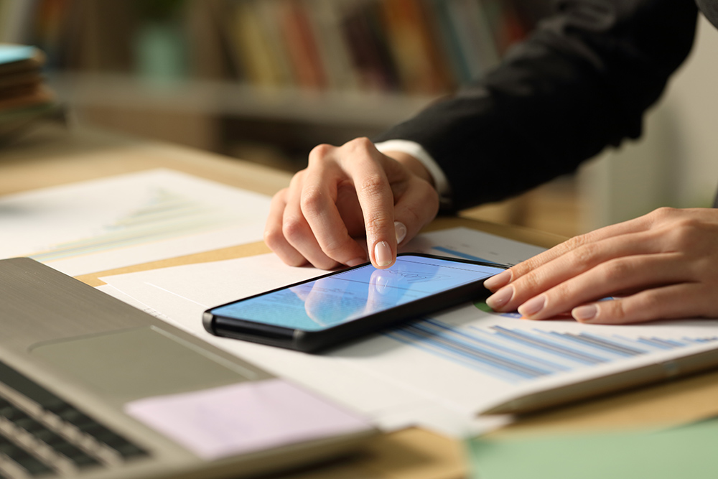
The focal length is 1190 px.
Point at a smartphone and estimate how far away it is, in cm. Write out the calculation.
Pixel: (351, 302)
Edge pixels: (204, 328), (506, 268)
Span in pixels = √((506 - 204)² + (328 - 268)²) = 308 px
Physical span ≈ 13.1 cm
Depth = focal length × physical span / span in pixels = 1190 × 13.1 / 308 = 50.6 cm
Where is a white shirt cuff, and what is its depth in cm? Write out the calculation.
Pixel: (423, 161)
Edge pixels: (387, 140), (450, 189)
Span in pixels = √((450 - 387)² + (189 - 140)²) = 80 px
Physical span ≈ 4.6 cm
Depth = focal length × physical span / span in pixels = 1190 × 4.6 / 80 = 68.4 cm
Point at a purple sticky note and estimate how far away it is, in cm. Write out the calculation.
Pixel: (245, 417)
Edge pixels: (131, 415), (363, 419)
Span in pixels = √((363 - 131)² + (419 - 415)²) = 232 px
Physical span ≈ 8.1 cm
Depth = focal length × physical span / span in pixels = 1190 × 8.1 / 232 = 41.5 cm
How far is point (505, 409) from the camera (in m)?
0.429
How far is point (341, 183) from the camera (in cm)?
61.4
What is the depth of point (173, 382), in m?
0.438
